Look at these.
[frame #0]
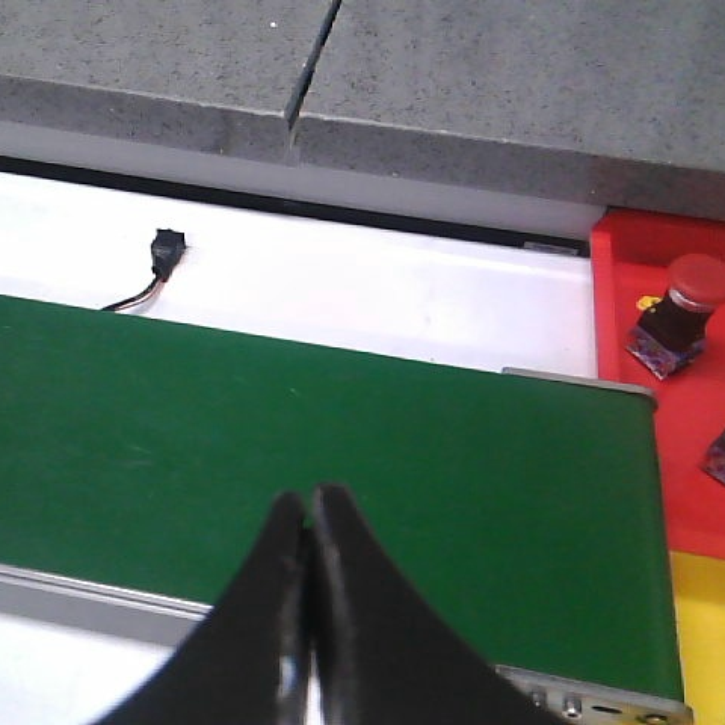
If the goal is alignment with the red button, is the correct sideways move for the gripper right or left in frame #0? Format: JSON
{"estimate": "right"}

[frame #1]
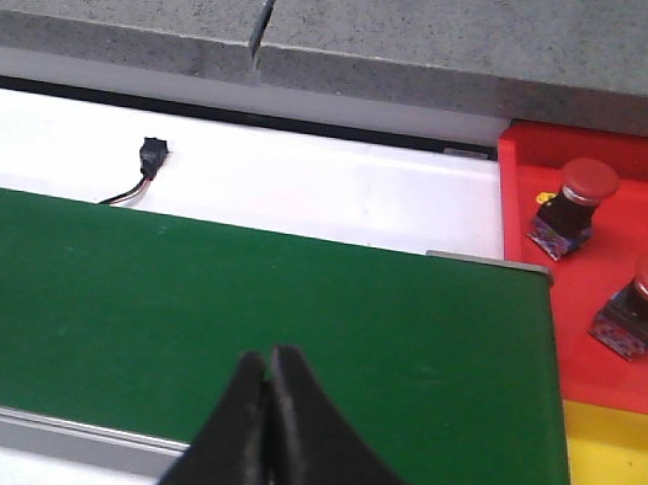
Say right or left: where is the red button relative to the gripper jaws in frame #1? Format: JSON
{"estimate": "right"}

